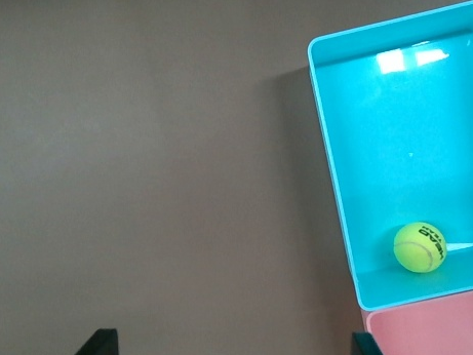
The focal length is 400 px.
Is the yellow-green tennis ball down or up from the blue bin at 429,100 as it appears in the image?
down
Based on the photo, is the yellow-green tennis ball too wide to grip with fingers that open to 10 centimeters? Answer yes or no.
no
